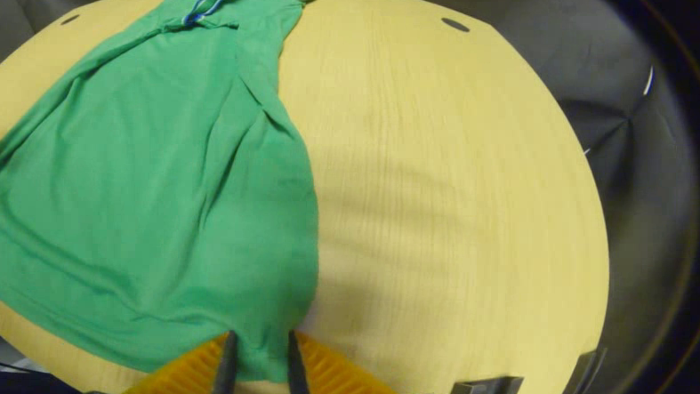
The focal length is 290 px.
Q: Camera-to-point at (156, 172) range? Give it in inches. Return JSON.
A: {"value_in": 5.8}
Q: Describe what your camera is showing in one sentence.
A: A piece of green fabric with a blue and white cord at its far end lies on a pale wood-grain tabletop, with orange gripper fingers at the near edge and dark material around the table.
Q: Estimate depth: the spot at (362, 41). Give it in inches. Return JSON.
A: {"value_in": 10.9}
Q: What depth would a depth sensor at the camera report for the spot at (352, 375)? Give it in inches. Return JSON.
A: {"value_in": 3.7}
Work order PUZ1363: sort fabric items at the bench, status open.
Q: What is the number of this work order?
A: The work order number is PUZ1363.
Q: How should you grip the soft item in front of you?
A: Gently pinch an edge of the fabric.
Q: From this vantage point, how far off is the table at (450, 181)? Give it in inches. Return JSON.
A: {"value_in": 7.8}
